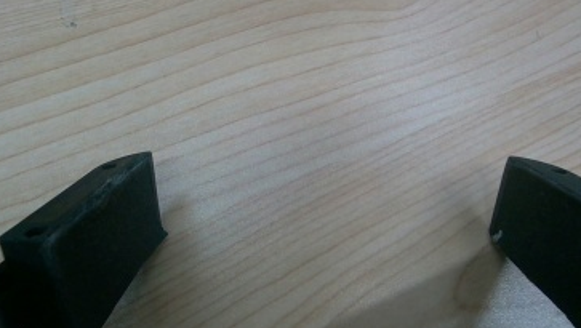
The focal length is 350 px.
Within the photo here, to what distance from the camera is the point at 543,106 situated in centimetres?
11.5

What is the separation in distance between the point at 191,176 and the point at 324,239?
0.044 metres

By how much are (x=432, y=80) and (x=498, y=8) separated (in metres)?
0.047

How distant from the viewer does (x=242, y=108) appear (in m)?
0.115

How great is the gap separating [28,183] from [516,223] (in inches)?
5.24

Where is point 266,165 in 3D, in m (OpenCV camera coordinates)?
(-0.007, 0.000, 0.107)

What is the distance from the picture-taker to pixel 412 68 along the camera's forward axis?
121 millimetres

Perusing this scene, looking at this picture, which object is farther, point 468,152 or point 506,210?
point 468,152

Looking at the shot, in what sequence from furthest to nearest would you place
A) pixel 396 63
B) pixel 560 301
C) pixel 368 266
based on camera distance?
1. pixel 396 63
2. pixel 368 266
3. pixel 560 301

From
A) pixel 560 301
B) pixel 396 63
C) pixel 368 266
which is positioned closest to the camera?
pixel 560 301

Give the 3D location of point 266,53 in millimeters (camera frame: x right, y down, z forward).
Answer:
(-9, -40, 124)

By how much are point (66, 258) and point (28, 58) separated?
0.100 metres

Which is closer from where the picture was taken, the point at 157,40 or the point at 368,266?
the point at 368,266

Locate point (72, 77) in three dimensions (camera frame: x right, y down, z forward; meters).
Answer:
(-0.075, -0.030, 0.119)

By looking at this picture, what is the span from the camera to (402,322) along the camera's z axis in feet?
0.293

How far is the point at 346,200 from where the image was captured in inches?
4.03

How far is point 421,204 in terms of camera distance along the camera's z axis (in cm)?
10.2

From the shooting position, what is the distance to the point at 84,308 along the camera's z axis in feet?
0.201

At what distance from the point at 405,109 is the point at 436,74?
0.76 inches

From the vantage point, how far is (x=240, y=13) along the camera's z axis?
0.131 metres

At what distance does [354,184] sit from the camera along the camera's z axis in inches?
4.10

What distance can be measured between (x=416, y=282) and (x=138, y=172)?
7.5cm
